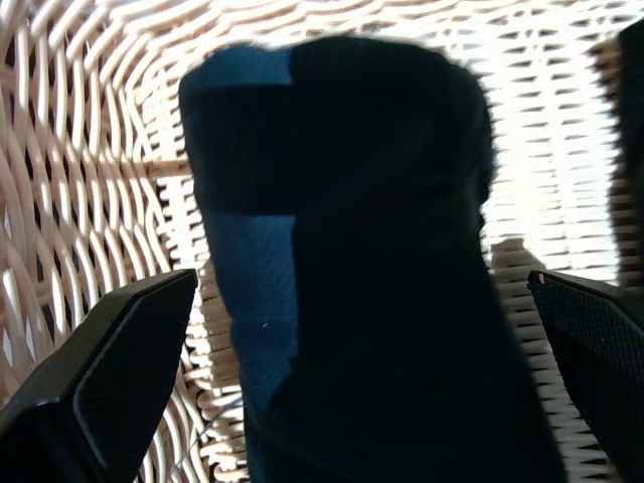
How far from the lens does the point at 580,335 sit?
3.16 inches

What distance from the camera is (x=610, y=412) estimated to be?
7.2 cm

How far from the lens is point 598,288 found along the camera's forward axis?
0.077 metres

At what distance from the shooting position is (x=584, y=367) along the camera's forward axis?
0.261 ft

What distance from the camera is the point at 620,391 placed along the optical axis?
0.229ft

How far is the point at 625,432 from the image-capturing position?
0.069 meters
